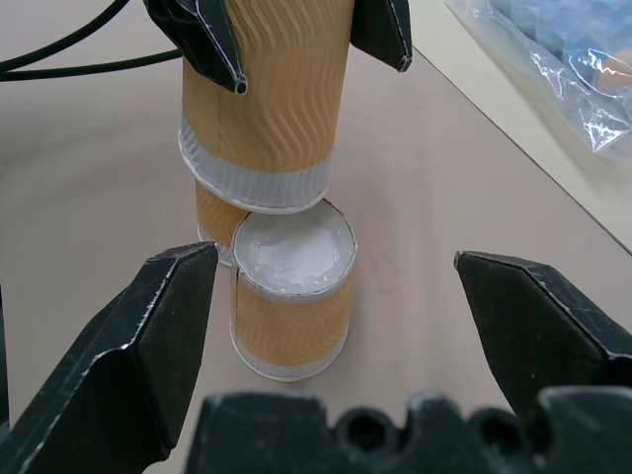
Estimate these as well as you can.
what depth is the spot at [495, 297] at 8.5 centimeters
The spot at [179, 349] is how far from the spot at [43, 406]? 2.3 centimeters
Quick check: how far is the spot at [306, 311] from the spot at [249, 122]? 7.8 centimeters
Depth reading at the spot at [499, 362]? 8.2 centimeters
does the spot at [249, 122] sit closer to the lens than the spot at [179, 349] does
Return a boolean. false
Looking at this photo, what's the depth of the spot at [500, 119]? 36.4 centimeters
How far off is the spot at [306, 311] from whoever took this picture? 16.2 centimeters
